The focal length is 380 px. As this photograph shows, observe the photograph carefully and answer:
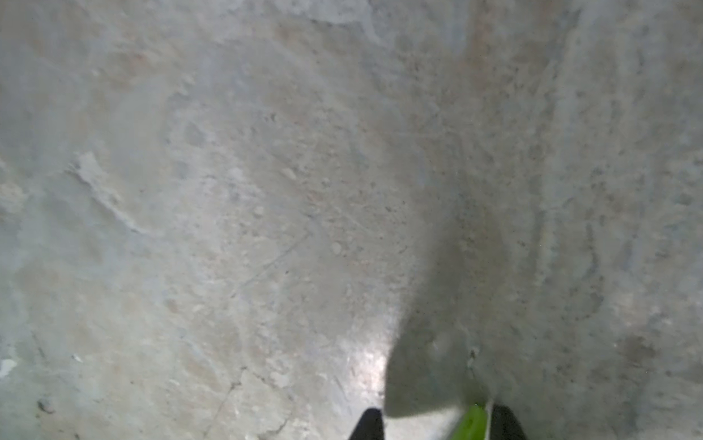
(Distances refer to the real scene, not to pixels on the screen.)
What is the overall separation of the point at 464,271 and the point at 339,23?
0.057 m

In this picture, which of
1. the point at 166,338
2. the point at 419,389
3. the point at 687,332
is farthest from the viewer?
the point at 166,338

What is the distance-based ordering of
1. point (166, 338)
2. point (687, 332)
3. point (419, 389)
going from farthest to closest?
point (166, 338), point (419, 389), point (687, 332)

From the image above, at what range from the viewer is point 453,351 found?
9.1cm

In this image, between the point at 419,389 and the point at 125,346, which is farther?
the point at 125,346

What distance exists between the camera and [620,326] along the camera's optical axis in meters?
0.075

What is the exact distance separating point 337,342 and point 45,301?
3.65 inches

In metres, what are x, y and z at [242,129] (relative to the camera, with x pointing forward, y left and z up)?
(0.096, 0.024, 0.020)

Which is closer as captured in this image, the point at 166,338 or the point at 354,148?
the point at 354,148

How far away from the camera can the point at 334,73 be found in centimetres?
8.4

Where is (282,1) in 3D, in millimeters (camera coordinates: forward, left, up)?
(84, 14, 43)

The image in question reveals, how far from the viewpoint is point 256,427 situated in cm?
12.0

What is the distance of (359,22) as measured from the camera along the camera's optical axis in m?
0.079

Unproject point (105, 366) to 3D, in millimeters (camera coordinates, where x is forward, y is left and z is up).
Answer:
(134, 73, -41)

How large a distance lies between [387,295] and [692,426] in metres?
0.076

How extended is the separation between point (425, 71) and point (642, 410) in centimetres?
8.7

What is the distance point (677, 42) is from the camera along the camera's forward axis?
5.9 centimetres

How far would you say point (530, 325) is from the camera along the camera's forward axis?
83 mm

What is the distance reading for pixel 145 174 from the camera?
0.109 metres

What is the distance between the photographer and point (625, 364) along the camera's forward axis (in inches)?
3.04

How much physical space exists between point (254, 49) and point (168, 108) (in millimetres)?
27

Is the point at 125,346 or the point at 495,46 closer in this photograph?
the point at 495,46

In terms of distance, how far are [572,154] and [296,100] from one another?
0.198 ft
